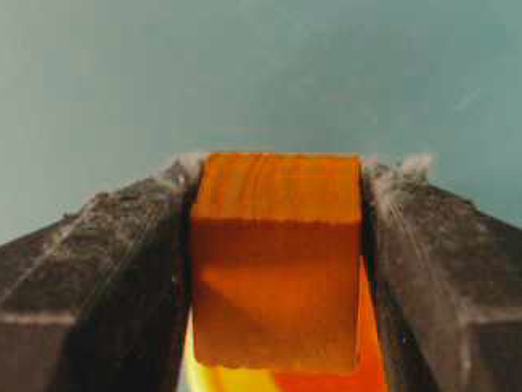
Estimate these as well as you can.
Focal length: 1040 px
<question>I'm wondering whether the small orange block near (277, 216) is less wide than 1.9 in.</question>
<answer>Yes</answer>
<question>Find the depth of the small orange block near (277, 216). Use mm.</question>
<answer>The depth is 131 mm.</answer>
